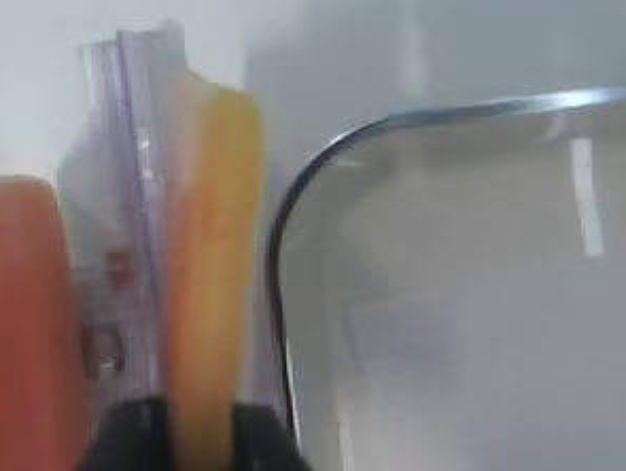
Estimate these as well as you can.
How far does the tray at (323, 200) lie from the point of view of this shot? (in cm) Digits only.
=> 22.1
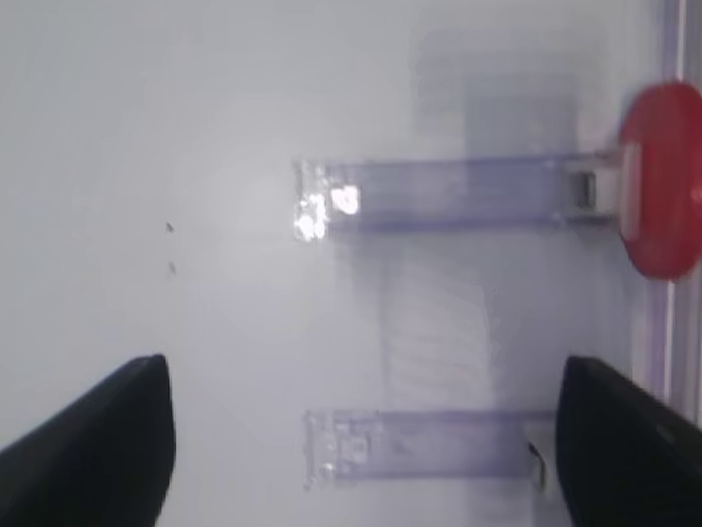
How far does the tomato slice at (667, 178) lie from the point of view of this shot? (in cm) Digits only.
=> 24.9
